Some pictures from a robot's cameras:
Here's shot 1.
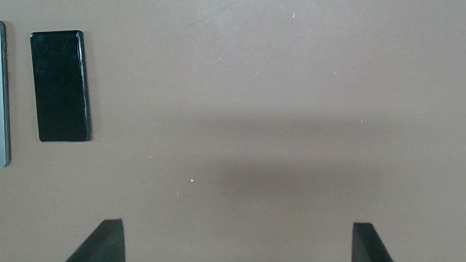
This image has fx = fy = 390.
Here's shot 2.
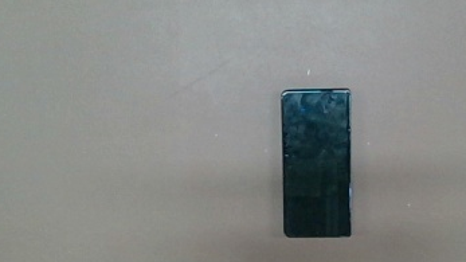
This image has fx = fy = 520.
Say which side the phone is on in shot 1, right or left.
left
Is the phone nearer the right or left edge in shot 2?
right
